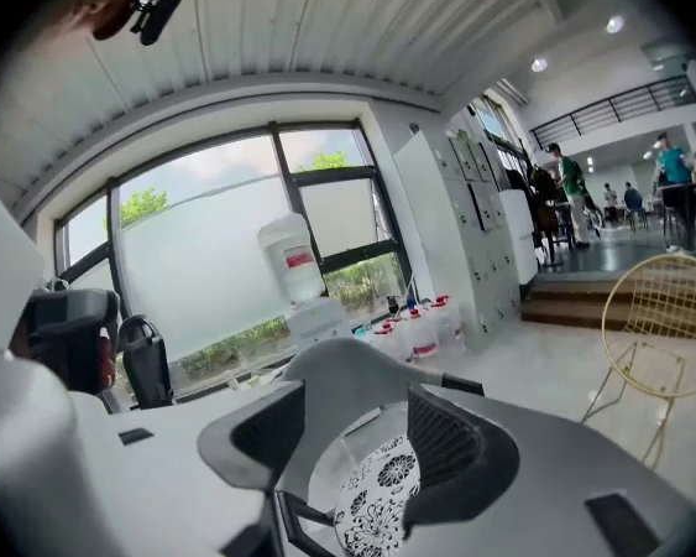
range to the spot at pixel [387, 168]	164 cm
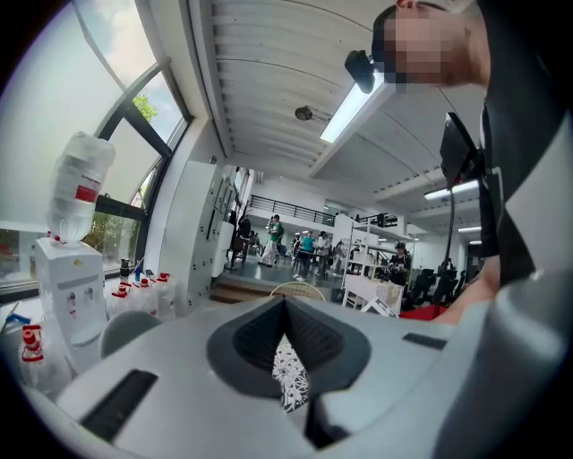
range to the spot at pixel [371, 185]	283 cm
